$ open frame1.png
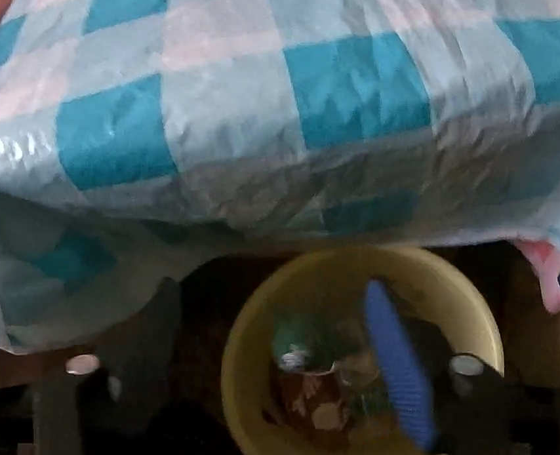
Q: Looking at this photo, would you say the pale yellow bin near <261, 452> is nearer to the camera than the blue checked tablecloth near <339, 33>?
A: Nope.
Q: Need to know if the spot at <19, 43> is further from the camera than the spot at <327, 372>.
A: Nope.
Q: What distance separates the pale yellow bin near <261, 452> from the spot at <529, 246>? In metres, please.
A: 0.294 m.
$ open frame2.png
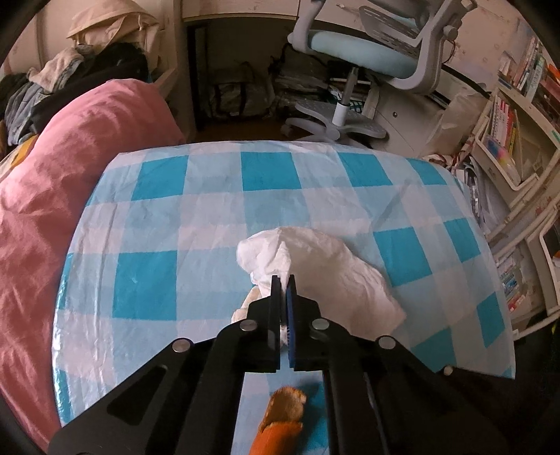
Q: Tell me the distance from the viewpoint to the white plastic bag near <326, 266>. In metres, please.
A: 0.149 m.
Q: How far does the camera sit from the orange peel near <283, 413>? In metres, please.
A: 0.089 m.
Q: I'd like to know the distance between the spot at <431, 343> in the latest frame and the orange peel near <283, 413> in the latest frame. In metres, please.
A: 0.134 m.
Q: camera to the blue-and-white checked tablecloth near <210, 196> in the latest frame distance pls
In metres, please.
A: 0.186 m.
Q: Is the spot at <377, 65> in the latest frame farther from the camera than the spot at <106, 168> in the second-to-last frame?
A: Yep.
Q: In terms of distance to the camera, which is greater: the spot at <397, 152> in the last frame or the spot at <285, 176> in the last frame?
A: The spot at <397, 152> in the last frame.
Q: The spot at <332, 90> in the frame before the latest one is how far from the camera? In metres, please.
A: 0.161 m.
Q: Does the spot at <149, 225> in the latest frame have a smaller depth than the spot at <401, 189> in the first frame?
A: Yep.
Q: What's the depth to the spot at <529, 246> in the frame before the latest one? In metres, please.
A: 0.331 m.
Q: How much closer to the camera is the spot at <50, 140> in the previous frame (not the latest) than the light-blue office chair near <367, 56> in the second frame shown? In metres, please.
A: 0.191 m.
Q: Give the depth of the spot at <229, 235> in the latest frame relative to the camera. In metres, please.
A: 0.168 m.
